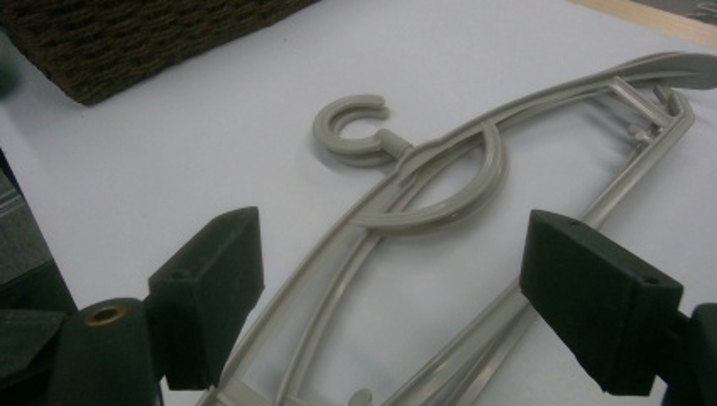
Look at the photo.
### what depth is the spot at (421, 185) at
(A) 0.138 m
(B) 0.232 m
(B) 0.232 m

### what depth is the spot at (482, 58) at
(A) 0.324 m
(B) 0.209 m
(A) 0.324 m

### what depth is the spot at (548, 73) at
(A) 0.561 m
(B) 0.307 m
(B) 0.307 m

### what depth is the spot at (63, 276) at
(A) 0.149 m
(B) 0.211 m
(B) 0.211 m

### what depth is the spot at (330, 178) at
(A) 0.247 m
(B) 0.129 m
(A) 0.247 m

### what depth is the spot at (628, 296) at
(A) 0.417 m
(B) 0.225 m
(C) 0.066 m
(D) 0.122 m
(C) 0.066 m

